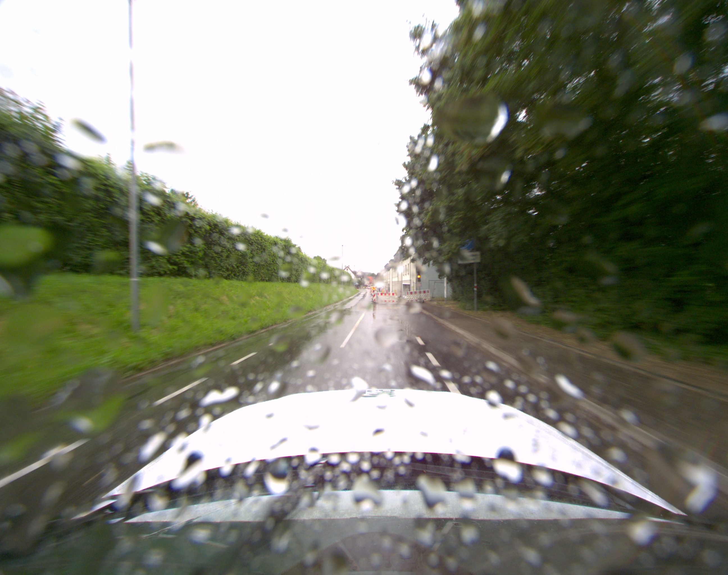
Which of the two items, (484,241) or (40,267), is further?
(484,241)

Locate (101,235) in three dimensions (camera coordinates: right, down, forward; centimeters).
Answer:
(-837, -155, 851)

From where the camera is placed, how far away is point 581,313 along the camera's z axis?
7200mm

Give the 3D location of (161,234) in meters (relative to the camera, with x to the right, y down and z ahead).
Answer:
(-8.94, -2.20, 11.71)

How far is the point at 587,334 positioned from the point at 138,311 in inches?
447

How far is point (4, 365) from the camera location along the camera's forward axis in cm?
387

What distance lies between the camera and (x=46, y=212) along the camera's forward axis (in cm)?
698

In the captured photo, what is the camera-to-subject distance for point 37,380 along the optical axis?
388 cm

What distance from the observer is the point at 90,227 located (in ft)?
25.8

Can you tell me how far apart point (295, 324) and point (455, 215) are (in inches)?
405

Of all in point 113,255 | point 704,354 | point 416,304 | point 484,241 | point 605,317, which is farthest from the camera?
point 416,304

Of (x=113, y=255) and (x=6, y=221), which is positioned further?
(x=113, y=255)

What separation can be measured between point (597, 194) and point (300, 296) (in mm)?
18274

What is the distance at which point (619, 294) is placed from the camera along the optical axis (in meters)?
6.07

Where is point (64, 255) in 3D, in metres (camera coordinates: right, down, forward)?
(-8.17, -0.80, 7.30)

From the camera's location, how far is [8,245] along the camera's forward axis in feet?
21.5

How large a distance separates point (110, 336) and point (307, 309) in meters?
11.9

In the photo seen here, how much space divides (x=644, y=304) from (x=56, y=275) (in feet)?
46.1

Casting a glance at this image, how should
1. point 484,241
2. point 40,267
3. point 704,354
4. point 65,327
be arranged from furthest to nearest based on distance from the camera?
point 484,241 → point 40,267 → point 65,327 → point 704,354

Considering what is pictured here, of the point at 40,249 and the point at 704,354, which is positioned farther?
the point at 40,249

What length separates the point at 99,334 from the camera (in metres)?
5.49

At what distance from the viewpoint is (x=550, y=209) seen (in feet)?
22.1

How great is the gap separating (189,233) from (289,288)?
27.5 feet
